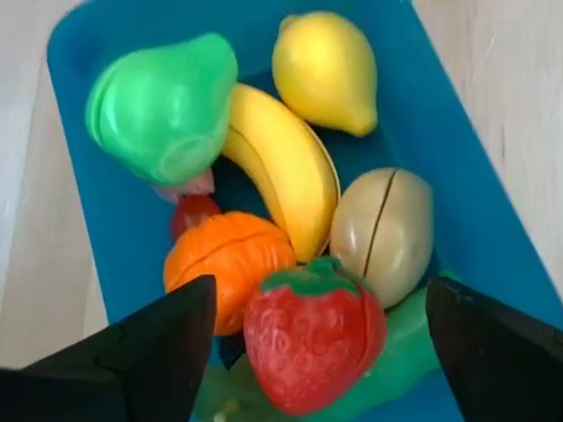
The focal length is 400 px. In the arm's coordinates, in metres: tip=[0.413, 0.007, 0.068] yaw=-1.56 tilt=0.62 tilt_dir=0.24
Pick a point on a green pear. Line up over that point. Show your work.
Green pear: at (163, 110)
Where the gripper would land: (325, 297)
Gap right in the picture ≈ -0.051 m
Gap up in the picture ≈ 0.062 m
Picture right, in the arm's axes = (cos(yaw), sin(yaw)) = (cos(-1.56), sin(-1.56)) = (0.011, -1.000)
Picture up, in the arm's axes = (-sin(yaw), cos(yaw)) = (1.000, 0.011)
Move = gap right * picture right + gap up * picture up = -0.051 * (0.011, -1.000) + 0.062 * (1.000, 0.011) = (0.061, 0.052) m
New position = tip + move = (0.413, 0.007) + (0.061, 0.052) = (0.474, 0.059) m
Length of the move = sqrt(0.061^2 + 0.052^2) = 0.080 m
Lined up to begin with (within 0.02 m)? 0.080 >= 0.02, so no
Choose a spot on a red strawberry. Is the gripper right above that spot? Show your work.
Red strawberry: at (311, 336)
Where the gripper would land: (325, 297)
Gap right in the picture ≈ -0.004 m
Gap up in the picture ≈ -0.011 m
Picture right, in the arm's axes = (cos(yaw), sin(yaw)) = (cos(-1.56), sin(-1.56)) = (0.011, -1.000)
Picture up, in the arm's axes = (-sin(yaw), cos(yaw)) = (1.000, 0.011)
Move = gap right * picture right + gap up * picture up = -0.004 * (0.011, -1.000) + (-0.011) * (1.000, 0.011) = (-0.011, 0.004) m
New position = tip + move = (0.413, 0.007) + (-0.011, 0.004) = (0.402, 0.011) m
Length of the move = sqrt((-0.011)^2 + 0.004^2) = 0.012 m
Lined up (within 0.02 m)? 0.012 < 0.02, so yes
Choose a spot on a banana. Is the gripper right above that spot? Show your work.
Banana: at (282, 161)
Where the gripper would land: (325, 297)
Gap right in the picture ≈ -0.018 m
Gap up in the picture ≈ 0.056 m
Picture right, in the arm's axes = (cos(yaw), sin(yaw)) = (cos(-1.56), sin(-1.56)) = (0.011, -1.000)
Picture up, in the arm's axes = (-sin(yaw), cos(yaw)) = (1.000, 0.011)
Move = gap right * picture right + gap up * picture up = -0.018 * (0.011, -1.000) + 0.056 * (1.000, 0.011) = (0.056, 0.019) m
New position = tip + move = (0.413, 0.007) + (0.056, 0.019) = (0.469, 0.026) m
Length of the move = sqrt(0.056^2 + 0.019^2) = 0.059 m
Lined up (within 0.02 m)? 0.059 >= 0.02, so no
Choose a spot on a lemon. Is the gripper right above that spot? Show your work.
Lemon: at (324, 70)
Where the gripper would land: (325, 297)
Gap right in the picture ≈ 0.000 m
Gap up in the picture ≈ 0.089 m
Picture right, in the arm's axes = (cos(yaw), sin(yaw)) = (cos(-1.56), sin(-1.56)) = (0.011, -1.000)
Picture up, in the arm's axes = (-sin(yaw), cos(yaw)) = (1.000, 0.011)
Move = gap right * picture right + gap up * picture up = 0.000 * (0.011, -1.000) + 0.089 * (1.000, 0.011) = (0.089, 0.001) m
New position = tip + move = (0.413, 0.007) + (0.089, 0.001) = (0.502, 0.008) m
Length of the move = sqrt(0.089^2 + 0.001^2) = 0.089 m
Lined up (within 0.02 m)? 0.089 >= 0.02, so no
